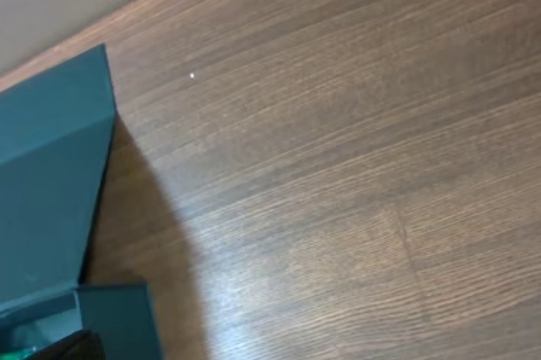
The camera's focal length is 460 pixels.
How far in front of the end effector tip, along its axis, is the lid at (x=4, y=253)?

25 centimetres

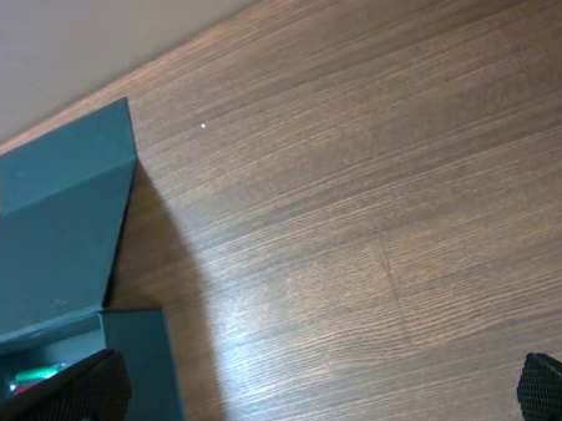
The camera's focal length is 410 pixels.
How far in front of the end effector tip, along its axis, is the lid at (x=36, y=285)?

25 centimetres

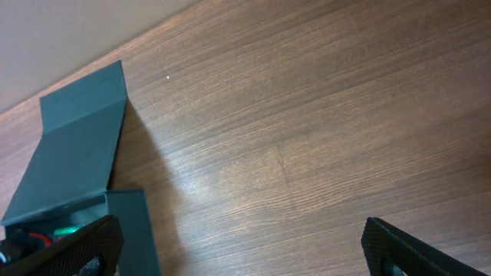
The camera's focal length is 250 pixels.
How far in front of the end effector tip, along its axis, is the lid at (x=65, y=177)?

24 centimetres

